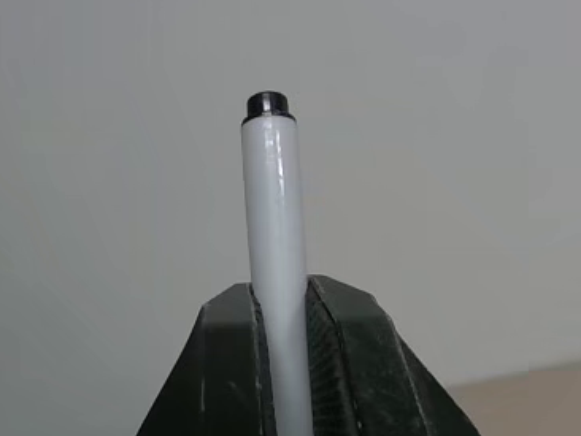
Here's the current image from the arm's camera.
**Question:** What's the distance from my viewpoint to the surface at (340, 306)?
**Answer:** about 8.1 cm

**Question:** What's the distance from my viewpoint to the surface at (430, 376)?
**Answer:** about 7.2 cm

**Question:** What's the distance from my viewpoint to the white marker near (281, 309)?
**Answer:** about 9.2 cm

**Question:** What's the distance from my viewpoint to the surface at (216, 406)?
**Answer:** about 6.5 cm

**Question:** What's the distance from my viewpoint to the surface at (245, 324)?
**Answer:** about 8.1 cm

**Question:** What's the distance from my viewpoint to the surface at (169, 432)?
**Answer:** about 6.4 cm

